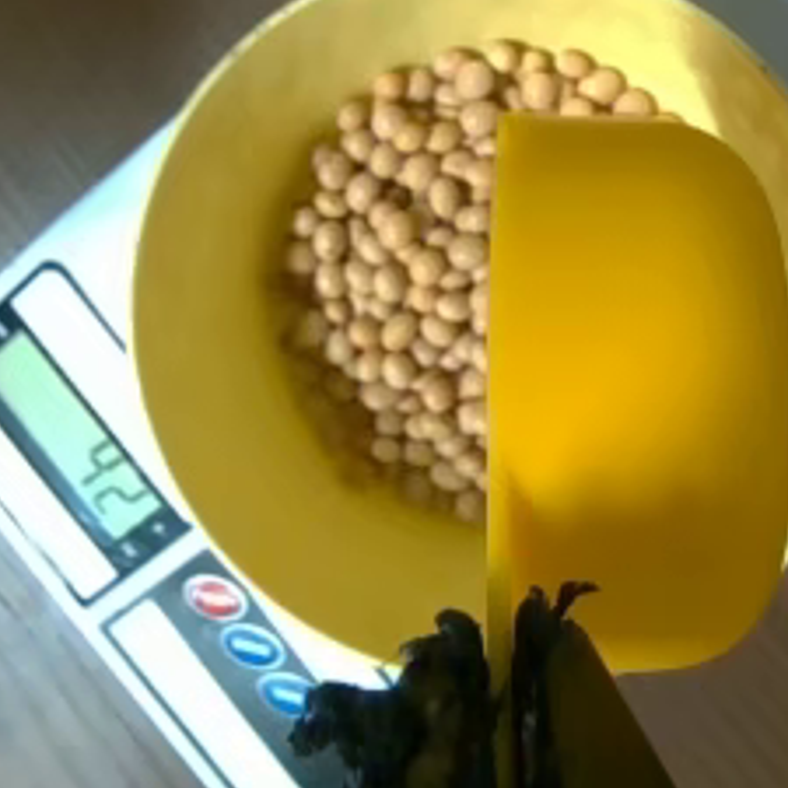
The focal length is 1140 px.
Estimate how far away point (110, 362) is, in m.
0.26
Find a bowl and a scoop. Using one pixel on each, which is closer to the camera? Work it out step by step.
Bowl: at (355, 558), depth ≈ 20.8 cm
Scoop: at (642, 334), depth ≈ 11.8 cm
Depths: 11.8 < 20.8
Closer: scoop
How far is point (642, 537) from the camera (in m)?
0.12
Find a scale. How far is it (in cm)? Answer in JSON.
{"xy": [22, 397], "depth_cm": 26.4}
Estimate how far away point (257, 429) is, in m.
0.21
